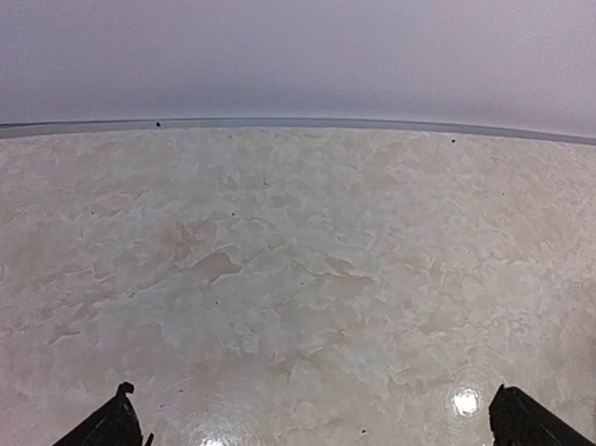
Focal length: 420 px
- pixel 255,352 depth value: 32.0 cm
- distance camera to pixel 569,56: 51.0 cm
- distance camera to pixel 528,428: 7.3 cm
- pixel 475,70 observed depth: 51.8 cm
